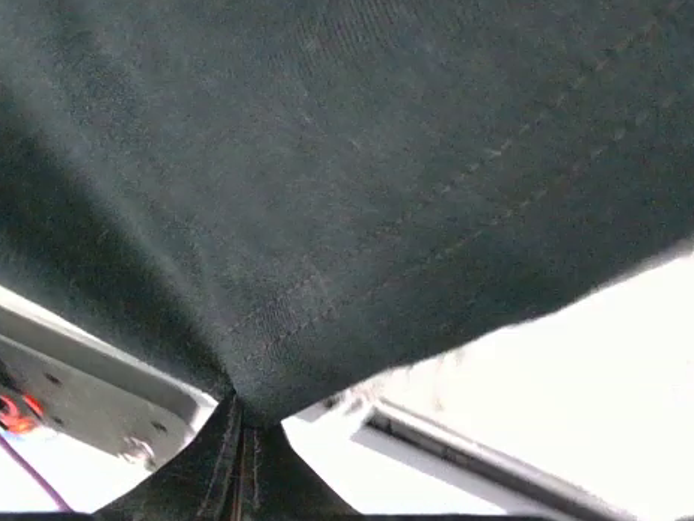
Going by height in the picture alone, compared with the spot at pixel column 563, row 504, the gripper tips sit higher.
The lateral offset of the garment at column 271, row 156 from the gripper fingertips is 0.006 m right.
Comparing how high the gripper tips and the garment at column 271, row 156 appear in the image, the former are lower.
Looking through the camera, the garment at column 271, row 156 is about 0.119 m away.
